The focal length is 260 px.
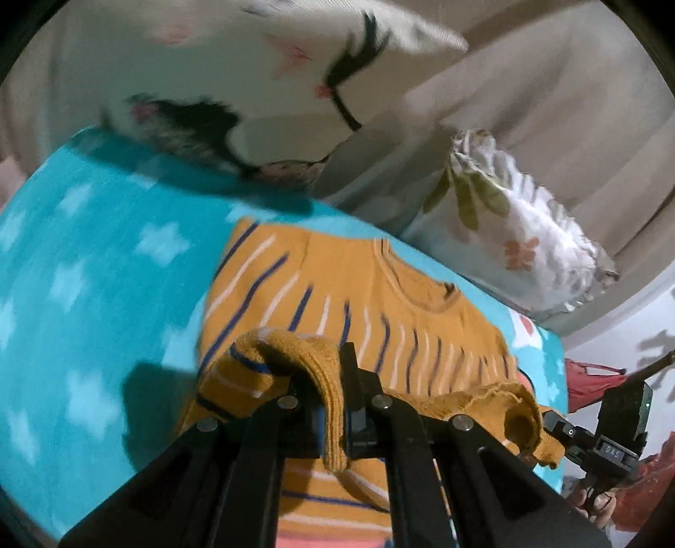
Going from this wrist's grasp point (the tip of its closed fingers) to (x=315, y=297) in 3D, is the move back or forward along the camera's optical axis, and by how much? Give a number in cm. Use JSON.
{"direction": "forward", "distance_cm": 11.8}

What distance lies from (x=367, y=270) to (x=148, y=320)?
0.775ft

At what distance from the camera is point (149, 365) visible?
0.555 feet

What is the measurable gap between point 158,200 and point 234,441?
0.281 meters

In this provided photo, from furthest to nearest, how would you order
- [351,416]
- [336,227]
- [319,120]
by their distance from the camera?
[336,227], [319,120], [351,416]

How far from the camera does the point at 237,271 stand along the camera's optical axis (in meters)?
0.224

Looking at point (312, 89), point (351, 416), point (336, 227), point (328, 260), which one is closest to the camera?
point (351, 416)

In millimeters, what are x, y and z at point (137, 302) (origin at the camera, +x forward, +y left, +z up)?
(186, 180, -18)

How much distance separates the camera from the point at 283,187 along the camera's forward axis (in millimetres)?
316

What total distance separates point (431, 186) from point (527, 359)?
396mm

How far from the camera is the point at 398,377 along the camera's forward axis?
24.4 cm

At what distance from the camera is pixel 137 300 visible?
18.7 cm

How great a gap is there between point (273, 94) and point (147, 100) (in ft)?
0.411

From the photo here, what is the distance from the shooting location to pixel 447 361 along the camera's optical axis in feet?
0.917

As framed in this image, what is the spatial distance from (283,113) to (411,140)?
0.163 meters

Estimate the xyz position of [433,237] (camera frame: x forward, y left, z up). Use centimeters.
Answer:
(34.9, -14.0, 6.5)

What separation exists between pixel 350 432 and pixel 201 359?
163 mm

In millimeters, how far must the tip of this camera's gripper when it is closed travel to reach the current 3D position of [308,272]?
139

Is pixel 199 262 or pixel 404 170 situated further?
pixel 404 170

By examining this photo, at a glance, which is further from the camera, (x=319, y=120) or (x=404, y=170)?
(x=404, y=170)

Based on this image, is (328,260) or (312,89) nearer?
(312,89)

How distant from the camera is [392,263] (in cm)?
32.2

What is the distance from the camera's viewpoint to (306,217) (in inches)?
12.41

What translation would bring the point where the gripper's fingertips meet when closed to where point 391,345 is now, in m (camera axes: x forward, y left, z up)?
(0.130, -0.059, -0.031)

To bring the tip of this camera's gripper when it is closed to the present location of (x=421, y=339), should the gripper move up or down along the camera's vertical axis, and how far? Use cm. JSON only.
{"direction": "down", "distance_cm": 3.1}

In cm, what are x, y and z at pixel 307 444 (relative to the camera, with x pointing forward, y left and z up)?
(6.3, 0.8, -4.6)

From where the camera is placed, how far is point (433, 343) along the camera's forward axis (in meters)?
0.285
